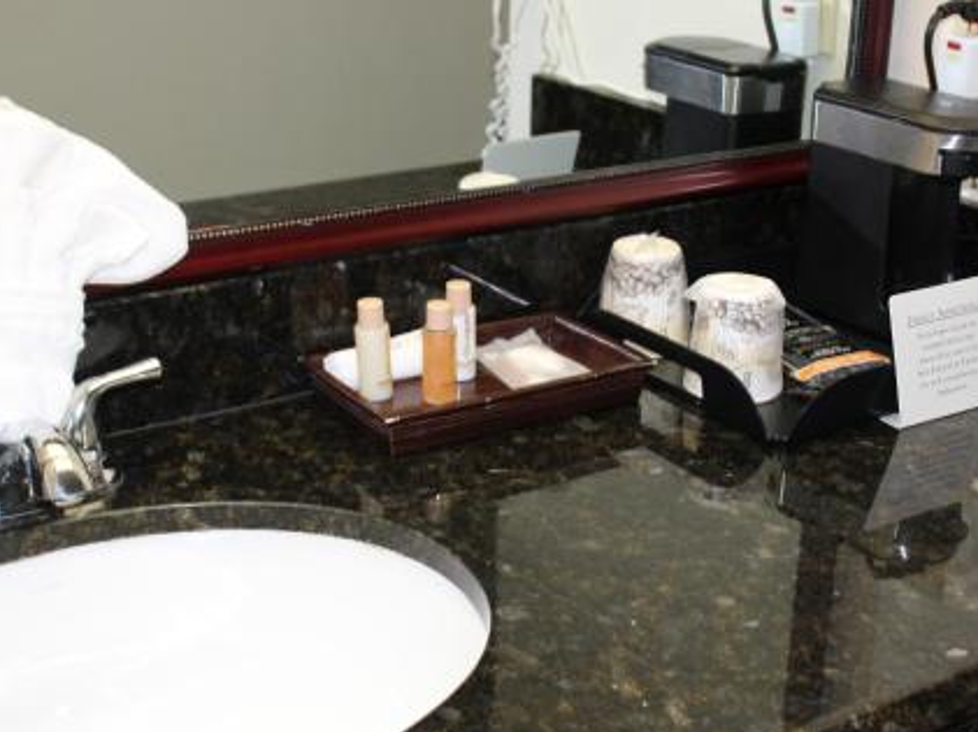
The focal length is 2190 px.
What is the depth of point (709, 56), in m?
1.766
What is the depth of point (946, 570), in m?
1.428
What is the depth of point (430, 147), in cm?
161.3
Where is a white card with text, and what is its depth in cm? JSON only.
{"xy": [946, 349], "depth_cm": 162.8}
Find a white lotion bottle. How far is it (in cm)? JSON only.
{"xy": [372, 352], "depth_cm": 154.1}
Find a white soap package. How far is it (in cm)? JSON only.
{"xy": [528, 361], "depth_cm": 163.7}
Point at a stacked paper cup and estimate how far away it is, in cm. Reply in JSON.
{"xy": [739, 331], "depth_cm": 159.9}
